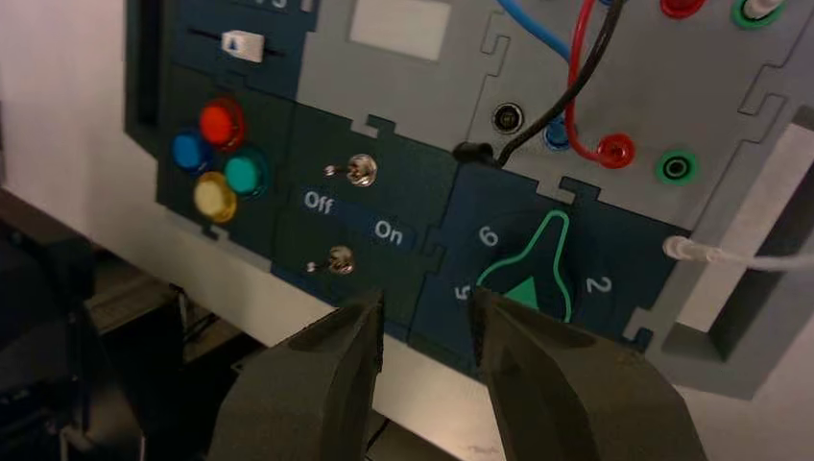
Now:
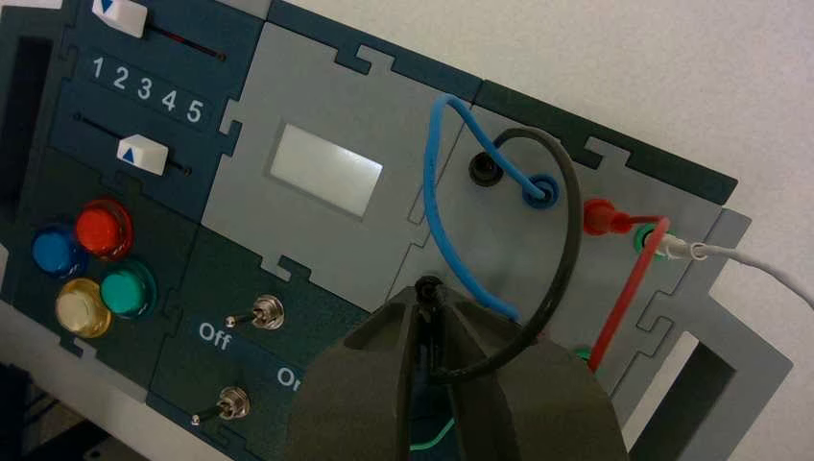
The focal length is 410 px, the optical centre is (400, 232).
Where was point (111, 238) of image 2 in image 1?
[228, 130]
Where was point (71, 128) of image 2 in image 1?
[186, 41]
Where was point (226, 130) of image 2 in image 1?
[307, 7]
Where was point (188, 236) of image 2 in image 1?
[288, 115]
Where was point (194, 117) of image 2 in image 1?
[279, 3]
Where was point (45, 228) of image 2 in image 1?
[179, 132]
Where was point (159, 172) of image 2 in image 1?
[258, 59]
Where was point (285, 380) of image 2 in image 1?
[383, 233]
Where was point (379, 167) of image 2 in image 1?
[448, 7]
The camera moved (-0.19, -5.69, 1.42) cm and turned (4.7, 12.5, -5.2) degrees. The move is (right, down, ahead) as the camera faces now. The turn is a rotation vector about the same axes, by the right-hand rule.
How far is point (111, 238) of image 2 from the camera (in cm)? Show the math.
Match in image 1: (228, 130)
Lens distortion: small
Without the rotation = (228, 130) rotated by (-4.7, -12.5, 5.2) degrees = (125, 134)
Disparity in y = 134 - 238 = -104 px
Pixels from centre = 134 - 232 = -98 px
Depth = (focal length × move down - pixels from centre × move ahead) / disparity = (410 × (-5.69) - (-98) × 1.42) / (-104) = (-2332.9 - (-139.16)) / (-104) = -2193.74 / (-104) = 21.1 cm
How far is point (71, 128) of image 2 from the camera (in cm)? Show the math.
Match in image 1: (186, 41)
Lens distortion: small
Without the rotation = (186, 41) rotated by (-4.7, -12.5, 5.2) degrees = (88, 31)
Disparity in y = 31 - 128 = -97 px
Pixels from centre = 31 - 232 = -201 px
Depth = (focal length × move down - pixels from centre × move ahead) / disparity = (410 × (-5.69) - (-201) × 1.42) / (-97) = (-2332.9 - (-285.42)) / (-97) = -2047.48 / (-97) = 21.1 cm
